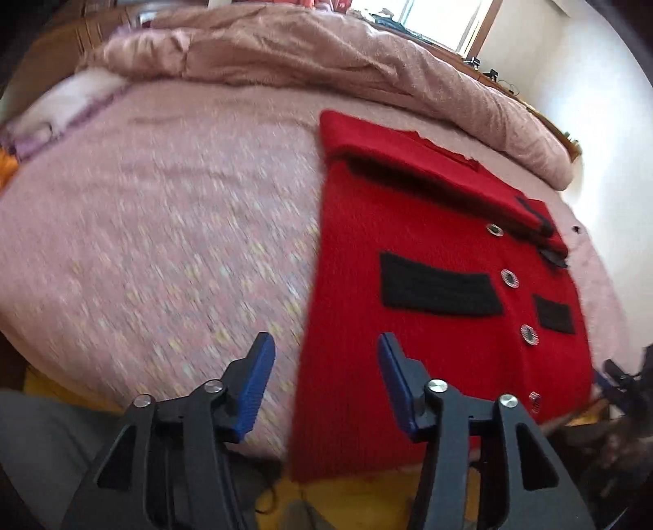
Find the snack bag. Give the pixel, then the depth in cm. The camera can't see the snack bag from here.
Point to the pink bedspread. [163, 228]
